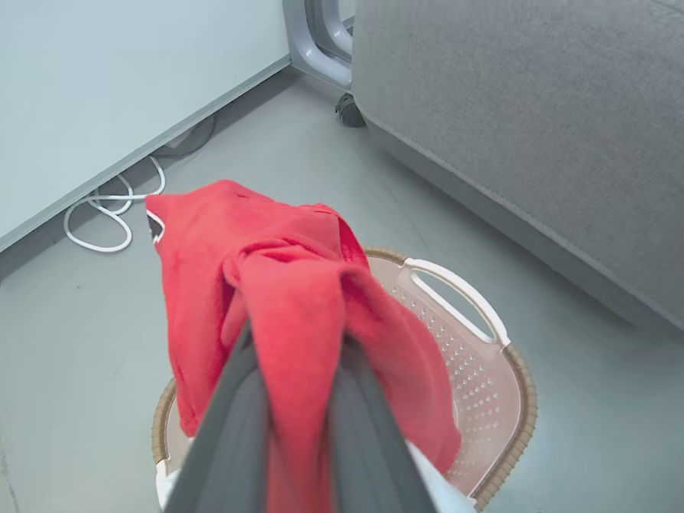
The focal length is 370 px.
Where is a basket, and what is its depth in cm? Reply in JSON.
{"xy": [495, 404], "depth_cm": 32.7}
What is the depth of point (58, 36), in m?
0.45
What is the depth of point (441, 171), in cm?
48.4
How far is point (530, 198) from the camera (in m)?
0.38
